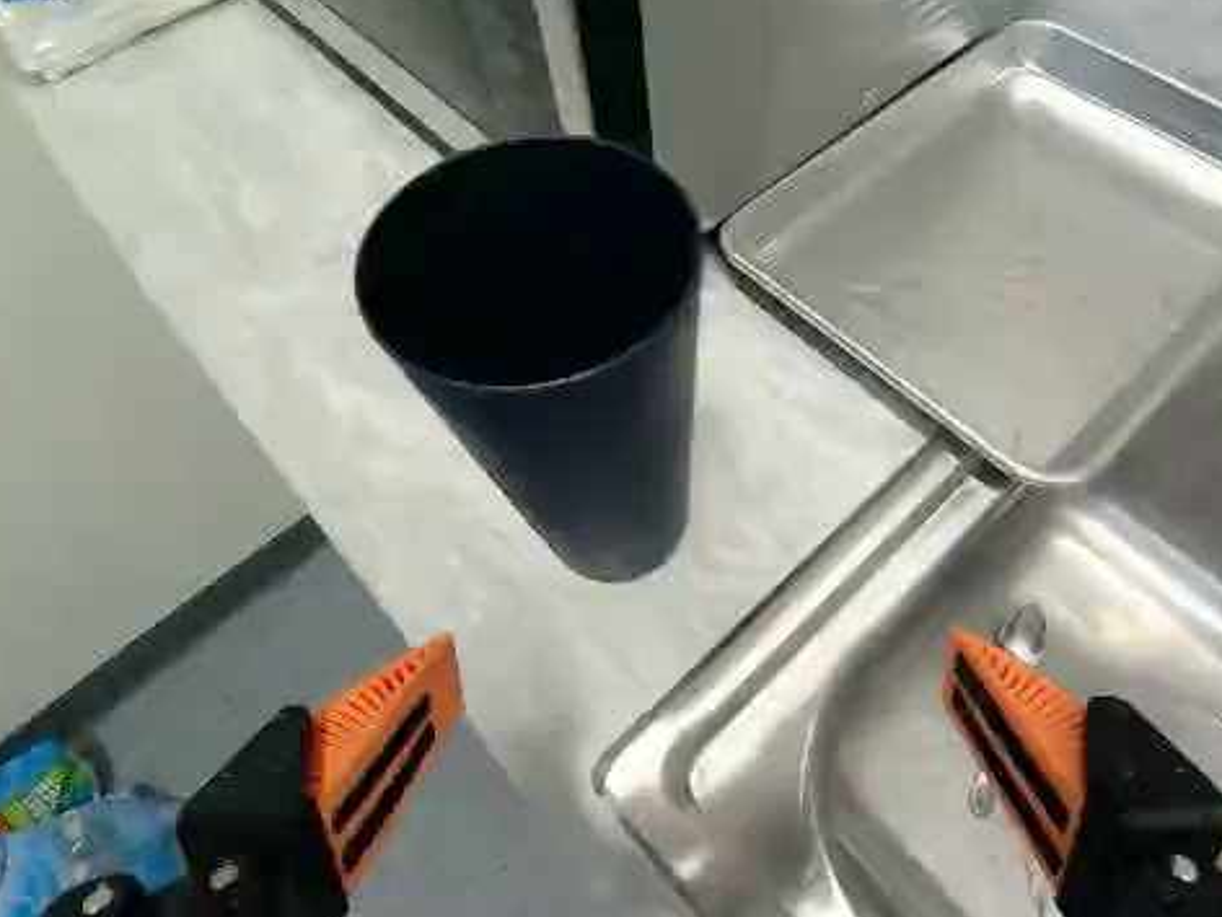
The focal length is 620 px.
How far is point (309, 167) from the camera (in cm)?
41.7
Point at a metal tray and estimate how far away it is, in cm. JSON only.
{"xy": [1031, 242], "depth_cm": 37.4}
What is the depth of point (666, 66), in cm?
24.4
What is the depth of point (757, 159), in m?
0.333
